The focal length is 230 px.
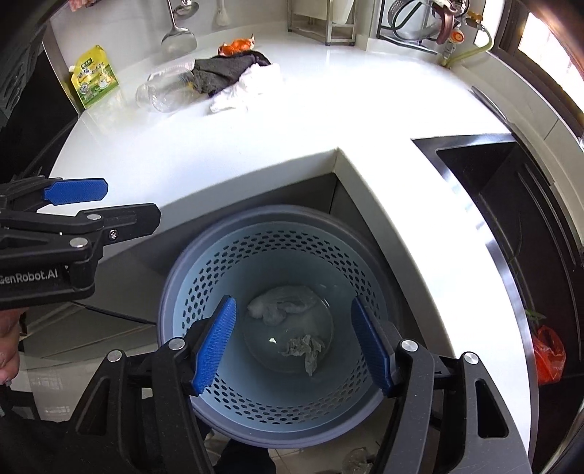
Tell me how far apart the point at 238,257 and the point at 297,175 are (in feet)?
0.494

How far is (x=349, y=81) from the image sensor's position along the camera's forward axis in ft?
0.879

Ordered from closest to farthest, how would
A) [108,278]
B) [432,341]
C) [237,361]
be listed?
[432,341] → [108,278] → [237,361]

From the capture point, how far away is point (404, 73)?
30.9 cm

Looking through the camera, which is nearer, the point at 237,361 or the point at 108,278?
the point at 108,278

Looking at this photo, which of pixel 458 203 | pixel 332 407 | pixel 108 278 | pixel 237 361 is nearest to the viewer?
pixel 458 203

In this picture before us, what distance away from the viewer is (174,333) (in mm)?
219

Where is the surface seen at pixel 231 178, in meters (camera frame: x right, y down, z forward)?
(-0.055, -0.063, 0.188)

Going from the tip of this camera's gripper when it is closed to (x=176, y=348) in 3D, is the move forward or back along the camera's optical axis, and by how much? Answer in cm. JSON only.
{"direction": "back", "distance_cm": 5.8}

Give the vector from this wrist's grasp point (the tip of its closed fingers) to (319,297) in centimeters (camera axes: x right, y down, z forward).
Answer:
(5.0, 6.0, 30.6)

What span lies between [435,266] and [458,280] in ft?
0.087

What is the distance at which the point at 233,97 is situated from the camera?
0.232 meters

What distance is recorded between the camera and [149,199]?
0.181m

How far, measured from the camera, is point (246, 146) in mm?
204

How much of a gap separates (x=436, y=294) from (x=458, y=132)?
260 mm

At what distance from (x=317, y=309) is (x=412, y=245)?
0.981 feet

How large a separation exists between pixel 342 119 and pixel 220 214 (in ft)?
0.590

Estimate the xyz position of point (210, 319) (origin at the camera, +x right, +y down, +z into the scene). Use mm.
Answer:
(-38, 32, 94)

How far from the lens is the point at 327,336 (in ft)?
1.354

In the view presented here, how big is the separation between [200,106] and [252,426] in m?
0.399

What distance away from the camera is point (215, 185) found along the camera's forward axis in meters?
0.186

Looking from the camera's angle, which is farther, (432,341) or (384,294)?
(384,294)

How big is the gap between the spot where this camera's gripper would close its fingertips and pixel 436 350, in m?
0.131

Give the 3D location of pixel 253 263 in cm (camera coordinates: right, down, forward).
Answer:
(-6.3, 2.2, 34.6)

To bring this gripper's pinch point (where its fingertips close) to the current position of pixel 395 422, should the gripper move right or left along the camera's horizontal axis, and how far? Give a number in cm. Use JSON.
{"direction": "right", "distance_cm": 2.7}

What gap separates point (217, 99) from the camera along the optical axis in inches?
9.50

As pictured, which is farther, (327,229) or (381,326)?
(327,229)
